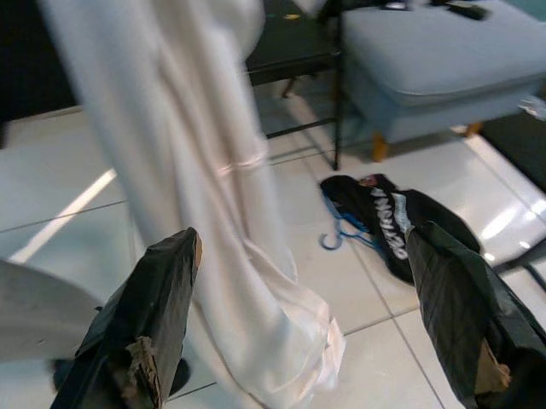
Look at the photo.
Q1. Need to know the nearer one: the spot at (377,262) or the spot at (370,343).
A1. the spot at (370,343)

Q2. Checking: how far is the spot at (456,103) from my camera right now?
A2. about 86.3 centimeters

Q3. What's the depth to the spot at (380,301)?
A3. about 80.3 centimeters

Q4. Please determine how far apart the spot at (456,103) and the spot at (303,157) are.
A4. about 44.2 centimeters

